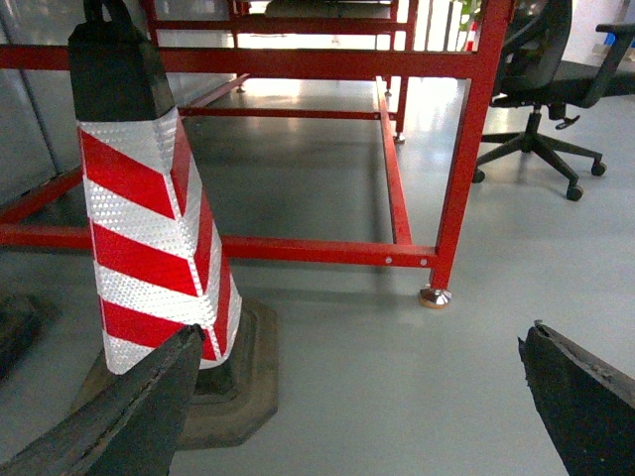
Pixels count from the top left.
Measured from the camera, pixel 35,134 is 1.35 m away.
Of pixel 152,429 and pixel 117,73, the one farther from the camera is pixel 117,73.
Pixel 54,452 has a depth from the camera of 0.06 m.
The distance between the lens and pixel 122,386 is 0.08 m.
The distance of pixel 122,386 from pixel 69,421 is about 0.01 m.
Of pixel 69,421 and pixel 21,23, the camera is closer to pixel 69,421.
